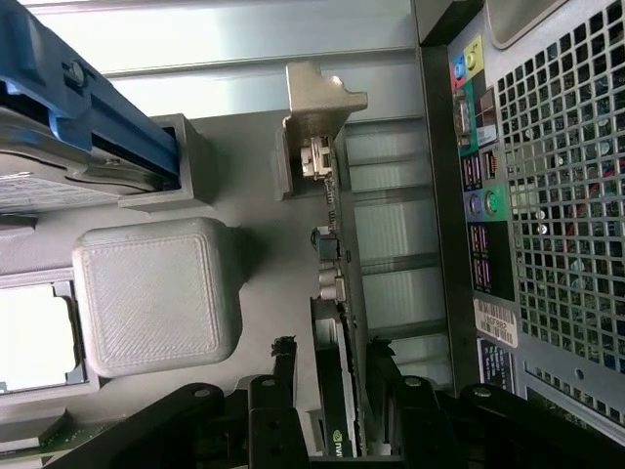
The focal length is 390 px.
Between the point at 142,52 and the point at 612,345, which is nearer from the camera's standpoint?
the point at 612,345

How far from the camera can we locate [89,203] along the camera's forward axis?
0.190 metres

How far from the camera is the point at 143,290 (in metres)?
0.071

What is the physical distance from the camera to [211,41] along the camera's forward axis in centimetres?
21.4

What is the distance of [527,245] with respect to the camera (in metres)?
0.161

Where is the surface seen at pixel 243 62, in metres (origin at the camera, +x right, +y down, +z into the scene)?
(-0.038, -0.100, 0.215)

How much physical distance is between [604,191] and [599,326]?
4.5 cm

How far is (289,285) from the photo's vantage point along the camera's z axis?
0.214 meters

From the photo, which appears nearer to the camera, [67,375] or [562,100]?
[562,100]

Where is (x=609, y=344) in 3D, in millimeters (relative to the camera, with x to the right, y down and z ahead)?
(99, 35, 126)

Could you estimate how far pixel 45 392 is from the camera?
193mm

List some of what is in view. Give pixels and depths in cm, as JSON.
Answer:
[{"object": "silver bracket", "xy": [317, 107], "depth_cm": 9.4}, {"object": "card", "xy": [337, 293], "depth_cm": 14.2}]

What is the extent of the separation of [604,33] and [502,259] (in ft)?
0.319

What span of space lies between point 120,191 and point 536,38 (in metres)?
0.171

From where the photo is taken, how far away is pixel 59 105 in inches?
3.03

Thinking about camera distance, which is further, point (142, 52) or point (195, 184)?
point (142, 52)

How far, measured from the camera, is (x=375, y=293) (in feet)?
0.726

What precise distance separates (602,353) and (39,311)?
241 mm
